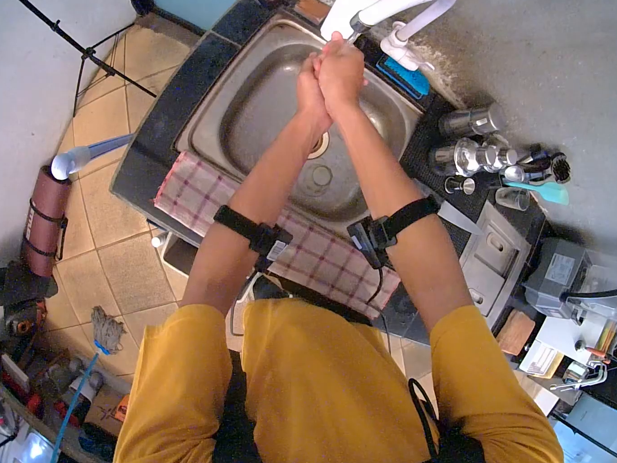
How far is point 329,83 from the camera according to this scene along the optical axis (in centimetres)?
33.2

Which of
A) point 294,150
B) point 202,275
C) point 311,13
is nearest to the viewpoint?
point 202,275

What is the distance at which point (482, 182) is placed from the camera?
66.1 centimetres

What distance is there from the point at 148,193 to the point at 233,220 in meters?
0.299

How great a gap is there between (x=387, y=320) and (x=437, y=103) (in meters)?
0.574

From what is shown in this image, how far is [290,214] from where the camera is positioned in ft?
1.857

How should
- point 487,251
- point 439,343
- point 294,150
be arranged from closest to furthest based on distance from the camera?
point 439,343, point 294,150, point 487,251

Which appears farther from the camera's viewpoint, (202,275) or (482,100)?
(482,100)

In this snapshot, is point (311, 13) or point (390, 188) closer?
point (390, 188)

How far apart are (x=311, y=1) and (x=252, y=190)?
0.500 metres

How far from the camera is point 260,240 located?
34.4cm

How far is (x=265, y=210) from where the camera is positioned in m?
0.339

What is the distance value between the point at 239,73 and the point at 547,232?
3.769 ft

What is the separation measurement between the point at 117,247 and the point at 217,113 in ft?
3.964

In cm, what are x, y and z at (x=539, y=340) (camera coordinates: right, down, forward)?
(99.9, 50.6, 84.5)

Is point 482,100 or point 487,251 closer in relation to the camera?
point 482,100

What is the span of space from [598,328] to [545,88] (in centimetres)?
97.4

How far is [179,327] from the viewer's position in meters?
0.246

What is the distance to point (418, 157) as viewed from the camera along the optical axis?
0.623m

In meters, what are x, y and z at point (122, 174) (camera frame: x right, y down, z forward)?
(-0.394, -0.111, 0.477)

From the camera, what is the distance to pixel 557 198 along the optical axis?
0.496 metres

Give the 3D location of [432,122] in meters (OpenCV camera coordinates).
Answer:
(0.305, -0.274, 0.608)

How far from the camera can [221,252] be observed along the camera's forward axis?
0.303 m
